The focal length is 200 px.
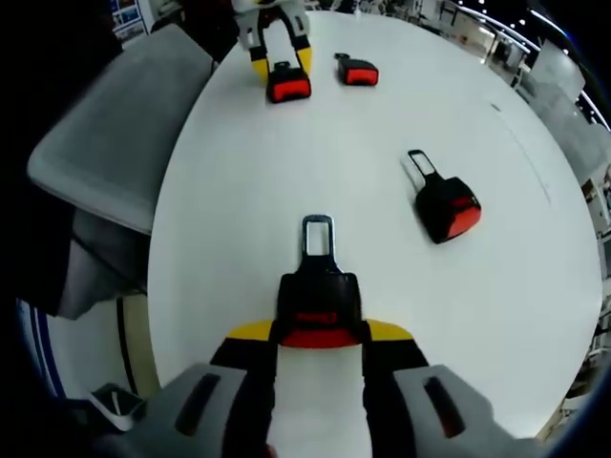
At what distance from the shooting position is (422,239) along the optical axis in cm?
14.4

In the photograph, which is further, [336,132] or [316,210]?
[336,132]

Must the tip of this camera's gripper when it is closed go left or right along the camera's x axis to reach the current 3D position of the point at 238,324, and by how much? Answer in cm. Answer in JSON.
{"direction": "left", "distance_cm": 5.7}

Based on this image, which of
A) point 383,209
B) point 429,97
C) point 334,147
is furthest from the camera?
point 429,97

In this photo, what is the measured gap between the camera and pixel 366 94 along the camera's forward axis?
0.21 metres

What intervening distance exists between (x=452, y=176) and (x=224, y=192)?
224 mm

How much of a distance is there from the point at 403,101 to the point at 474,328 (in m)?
0.28

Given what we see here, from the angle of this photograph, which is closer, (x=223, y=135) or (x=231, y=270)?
(x=231, y=270)

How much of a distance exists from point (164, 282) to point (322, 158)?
0.18m

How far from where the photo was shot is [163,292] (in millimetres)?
134

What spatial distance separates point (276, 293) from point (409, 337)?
0.09m

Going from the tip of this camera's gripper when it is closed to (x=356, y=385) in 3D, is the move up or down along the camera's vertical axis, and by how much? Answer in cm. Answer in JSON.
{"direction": "down", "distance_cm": 4.3}

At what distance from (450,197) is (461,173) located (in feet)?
0.26

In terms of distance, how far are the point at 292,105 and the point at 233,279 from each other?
0.20 metres

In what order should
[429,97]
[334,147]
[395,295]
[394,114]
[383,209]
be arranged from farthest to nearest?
[429,97] > [394,114] > [334,147] > [383,209] > [395,295]

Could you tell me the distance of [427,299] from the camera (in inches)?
5.05

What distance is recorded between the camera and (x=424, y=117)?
0.656ft

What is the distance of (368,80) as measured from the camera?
0.21 metres

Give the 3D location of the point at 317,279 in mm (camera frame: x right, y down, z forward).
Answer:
(3, 27, 120)

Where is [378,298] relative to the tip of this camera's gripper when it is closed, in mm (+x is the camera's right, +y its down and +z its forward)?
(42, -17, 6)

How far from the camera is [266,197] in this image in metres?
0.16

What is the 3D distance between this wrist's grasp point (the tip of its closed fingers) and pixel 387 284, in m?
0.06

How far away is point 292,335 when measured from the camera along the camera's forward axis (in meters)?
0.10

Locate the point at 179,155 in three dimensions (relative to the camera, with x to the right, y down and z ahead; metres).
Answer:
(-0.158, -0.094, 0.188)

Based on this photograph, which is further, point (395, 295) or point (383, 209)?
point (383, 209)

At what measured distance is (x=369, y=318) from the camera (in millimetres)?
126

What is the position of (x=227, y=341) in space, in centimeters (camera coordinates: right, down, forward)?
(-3.9, 4.9, 7.8)
